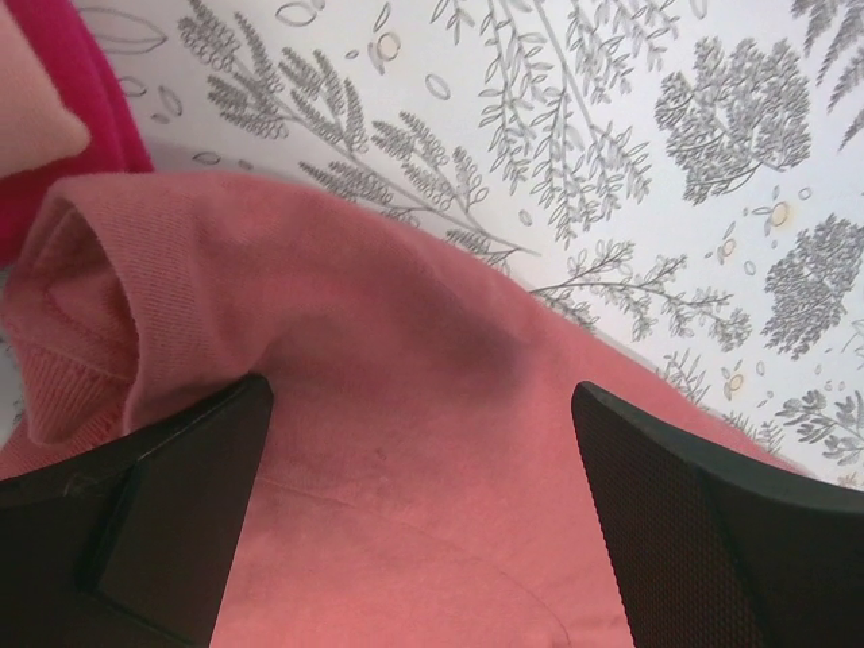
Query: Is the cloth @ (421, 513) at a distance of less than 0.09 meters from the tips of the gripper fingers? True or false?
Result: True
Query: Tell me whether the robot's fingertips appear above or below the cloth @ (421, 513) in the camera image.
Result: Above
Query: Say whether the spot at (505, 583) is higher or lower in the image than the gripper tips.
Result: Lower
